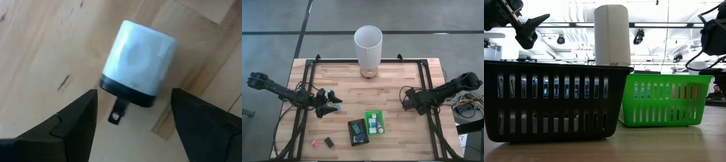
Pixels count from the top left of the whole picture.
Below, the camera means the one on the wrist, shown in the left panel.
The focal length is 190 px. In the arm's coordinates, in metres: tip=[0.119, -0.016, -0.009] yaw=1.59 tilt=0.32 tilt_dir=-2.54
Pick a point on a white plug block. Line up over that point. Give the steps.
White plug block: at (138, 71)
Spot straight below the gripper: (138, 98)
Gap right in the picture ≈ 0.001 m
Gap up in the picture ≈ 0.018 m
Picture right, in the arm's axes = (cos(yaw), sin(yaw)) = (cos(1.59), sin(1.59)) = (-0.019, 1.000)
Picture up, in the arm's axes = (-sin(yaw), cos(yaw)) = (-1.000, -0.019)
Move = gap right * picture right + gap up * picture up = 0.001 * (-0.019, 1.000) + 0.018 * (-1.000, -0.019) = (-0.018, 0.001) m
New position = tip + move = (0.119, -0.016) + (-0.018, 0.001) = (0.101, -0.015) m
Distance to move = sqrt((-0.018)^2 + 0.001^2) = 0.018 m
Already lined up (within 0.02 m)? 0.018 < 0.02, so yes
